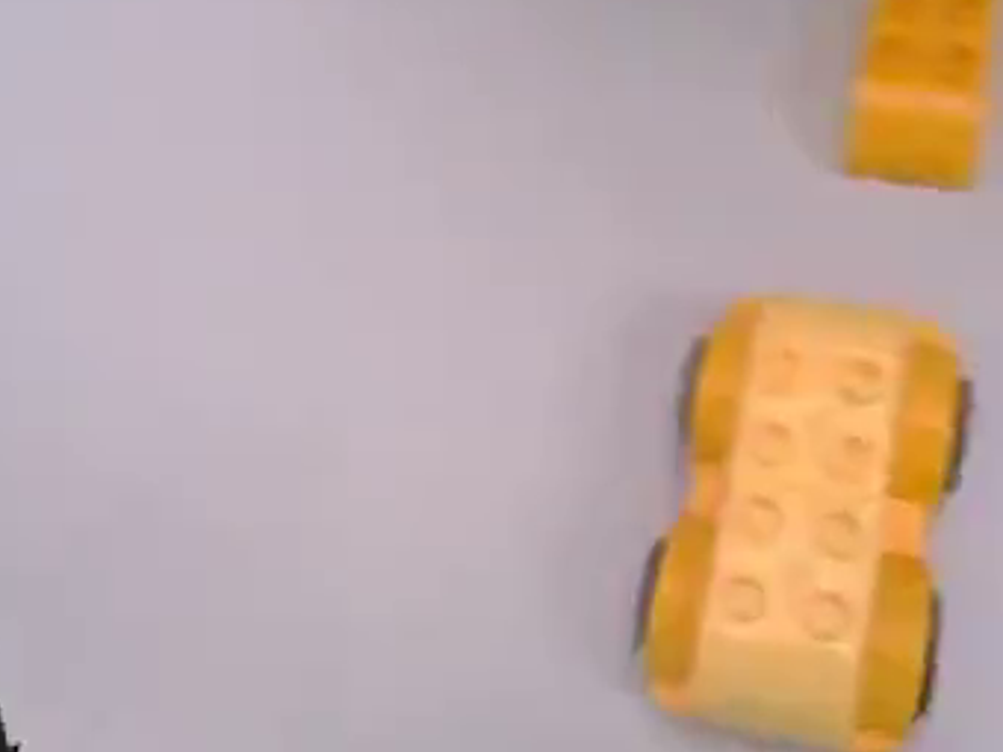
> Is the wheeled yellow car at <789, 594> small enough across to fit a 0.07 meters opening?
yes
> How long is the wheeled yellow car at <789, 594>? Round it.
around 9 centimeters
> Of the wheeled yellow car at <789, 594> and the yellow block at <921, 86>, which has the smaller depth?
the wheeled yellow car
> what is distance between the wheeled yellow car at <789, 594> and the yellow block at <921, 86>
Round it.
around 13 centimeters
